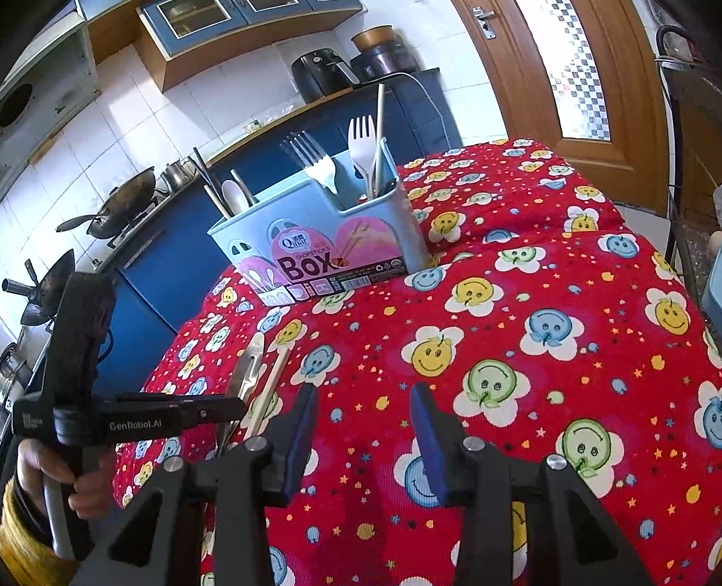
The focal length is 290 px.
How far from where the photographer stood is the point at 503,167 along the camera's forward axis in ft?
1.075

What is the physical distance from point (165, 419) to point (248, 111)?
147.0 cm

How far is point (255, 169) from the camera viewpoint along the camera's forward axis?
30.77 inches

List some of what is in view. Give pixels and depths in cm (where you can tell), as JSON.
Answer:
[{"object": "red cloth", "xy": [525, 320], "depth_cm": 15.1}, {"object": "checkered glass panel", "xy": [577, 72]}, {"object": "brown lid", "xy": [375, 37]}, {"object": "light-blue plastic utensil box", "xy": [314, 236], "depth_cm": 23.5}]

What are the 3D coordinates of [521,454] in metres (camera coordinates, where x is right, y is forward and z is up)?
(0.072, 0.098, -0.070)

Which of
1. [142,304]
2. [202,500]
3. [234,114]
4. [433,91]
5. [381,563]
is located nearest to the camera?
[202,500]

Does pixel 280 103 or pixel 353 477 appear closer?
pixel 353 477

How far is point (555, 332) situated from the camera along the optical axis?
134mm

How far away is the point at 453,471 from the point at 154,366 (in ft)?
2.991

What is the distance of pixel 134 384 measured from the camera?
2.094ft

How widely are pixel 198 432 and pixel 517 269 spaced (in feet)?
0.978

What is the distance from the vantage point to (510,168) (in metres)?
0.316

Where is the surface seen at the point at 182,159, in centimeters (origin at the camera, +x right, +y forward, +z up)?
(-79.5, 100.5, 61.9)

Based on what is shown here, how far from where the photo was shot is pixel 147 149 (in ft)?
2.905

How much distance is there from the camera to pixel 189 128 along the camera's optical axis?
3.218 ft

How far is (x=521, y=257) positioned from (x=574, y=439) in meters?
0.137

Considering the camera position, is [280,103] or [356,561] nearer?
[356,561]

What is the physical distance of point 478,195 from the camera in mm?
289
